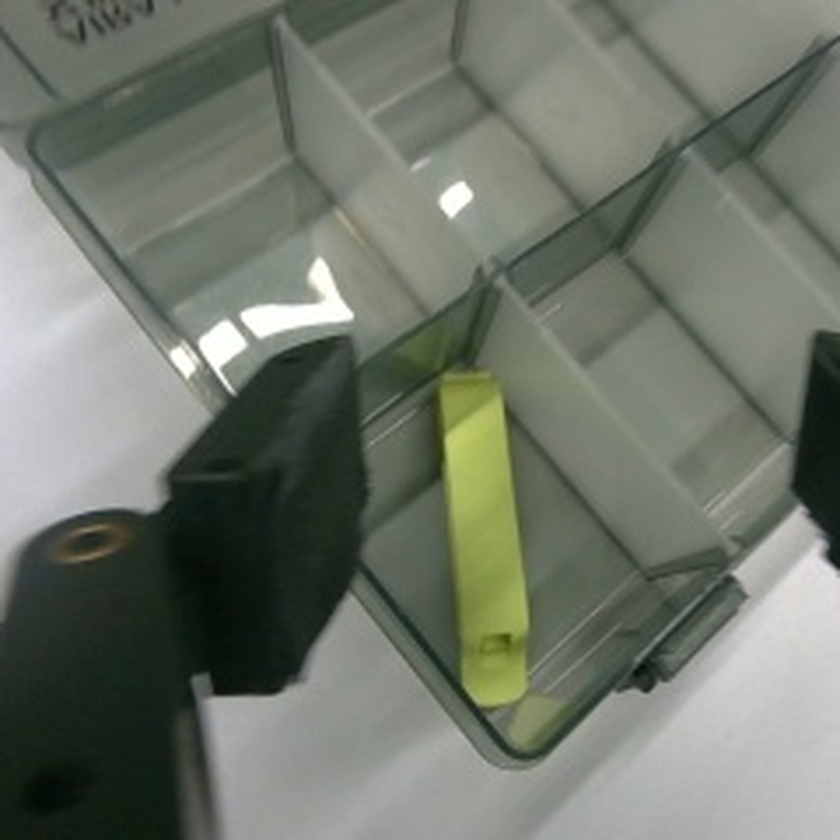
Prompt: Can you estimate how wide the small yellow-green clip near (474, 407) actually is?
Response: Measured across, the small yellow-green clip near (474, 407) comes to 1.4 cm.

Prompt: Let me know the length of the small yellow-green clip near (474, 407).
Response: The longest visible dimension of the small yellow-green clip near (474, 407) is 6.6 cm.

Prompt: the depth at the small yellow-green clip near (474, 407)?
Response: Relative to the camera, the small yellow-green clip near (474, 407) sits at a depth of 15.6 cm.

